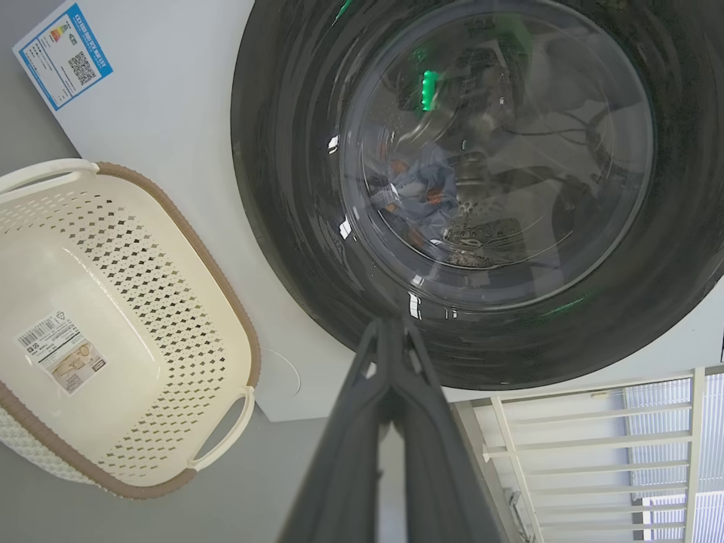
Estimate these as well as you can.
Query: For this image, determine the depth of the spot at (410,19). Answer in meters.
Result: 0.297 meters
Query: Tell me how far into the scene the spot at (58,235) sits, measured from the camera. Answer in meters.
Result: 0.424 meters
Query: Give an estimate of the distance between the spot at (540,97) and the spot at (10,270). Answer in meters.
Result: 0.538 meters
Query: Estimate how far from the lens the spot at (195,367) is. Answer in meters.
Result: 0.487 meters
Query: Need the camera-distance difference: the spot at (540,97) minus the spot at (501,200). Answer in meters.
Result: -0.053 meters
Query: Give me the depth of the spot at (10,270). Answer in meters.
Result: 0.388 meters
